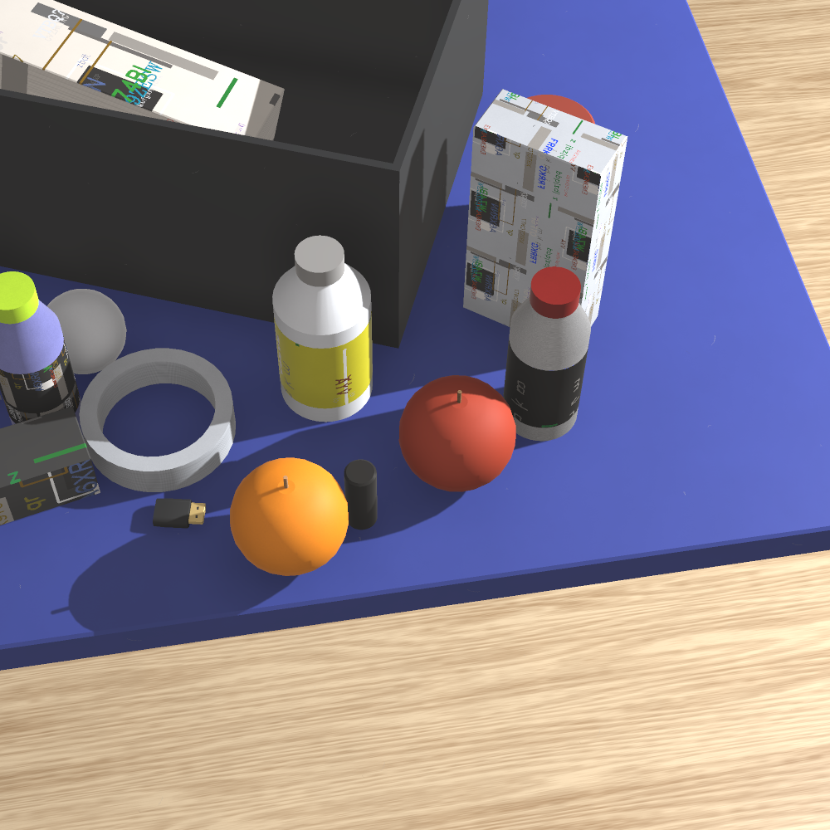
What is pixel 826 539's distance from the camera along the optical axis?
3.269 ft

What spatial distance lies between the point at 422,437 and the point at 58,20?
0.390m

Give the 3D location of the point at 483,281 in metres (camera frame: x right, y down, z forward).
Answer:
(0.046, -0.090, 1.054)

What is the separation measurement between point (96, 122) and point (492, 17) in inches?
16.79

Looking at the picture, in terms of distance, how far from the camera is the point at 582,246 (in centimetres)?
97.8

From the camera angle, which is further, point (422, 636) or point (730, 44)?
point (730, 44)

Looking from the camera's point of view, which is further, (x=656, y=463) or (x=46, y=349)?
(x=656, y=463)

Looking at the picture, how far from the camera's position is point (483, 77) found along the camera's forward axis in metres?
1.198

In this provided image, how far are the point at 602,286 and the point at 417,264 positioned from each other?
0.440 feet

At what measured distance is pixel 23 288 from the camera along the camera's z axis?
0.928m

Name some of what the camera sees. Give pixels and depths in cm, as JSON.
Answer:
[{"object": "ball", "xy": [90, 329], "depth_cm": 100.8}]

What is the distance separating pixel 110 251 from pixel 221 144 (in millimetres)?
152

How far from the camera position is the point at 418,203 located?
102.2cm

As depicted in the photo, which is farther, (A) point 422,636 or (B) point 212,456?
(A) point 422,636

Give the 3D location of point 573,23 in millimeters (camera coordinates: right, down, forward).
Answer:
(128, -317, 1263)

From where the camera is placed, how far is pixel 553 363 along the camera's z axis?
95.4 centimetres

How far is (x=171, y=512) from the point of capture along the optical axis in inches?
38.44

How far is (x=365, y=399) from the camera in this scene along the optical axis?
1.034m
